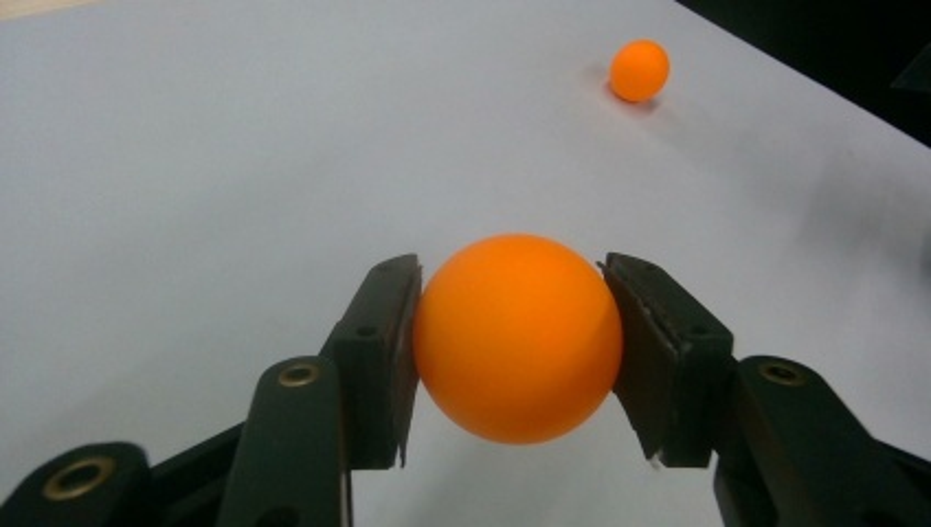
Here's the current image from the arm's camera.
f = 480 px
The distance between the camera and the ball at (637, 69) comes out to 319 mm.
The ball at (637, 69) has a width of 39 mm.
